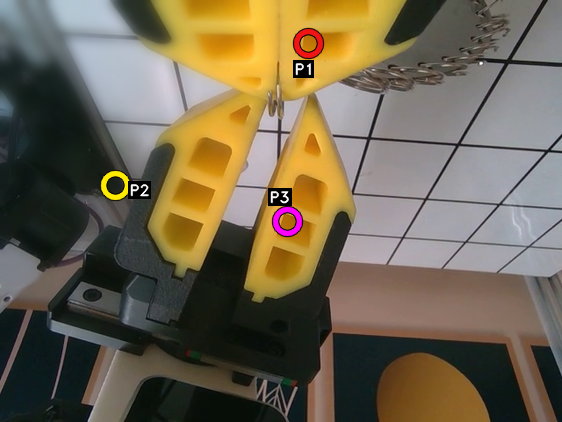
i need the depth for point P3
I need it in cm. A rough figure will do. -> 11 cm.
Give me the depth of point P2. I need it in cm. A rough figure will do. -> 47 cm.
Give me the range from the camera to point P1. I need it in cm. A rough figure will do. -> 7 cm.
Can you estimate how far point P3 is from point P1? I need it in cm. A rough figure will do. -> 6 cm.
